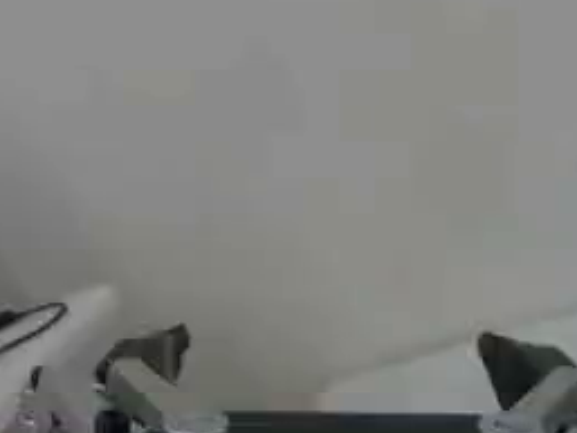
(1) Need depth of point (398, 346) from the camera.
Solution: About 78.2 cm from the camera.
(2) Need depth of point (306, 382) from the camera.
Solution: About 82.3 cm from the camera.
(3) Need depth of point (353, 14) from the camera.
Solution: About 66.4 cm from the camera.
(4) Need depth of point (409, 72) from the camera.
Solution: About 67.3 cm from the camera.
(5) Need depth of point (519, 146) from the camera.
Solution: About 67.6 cm from the camera.
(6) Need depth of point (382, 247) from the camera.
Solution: About 74.5 cm from the camera.
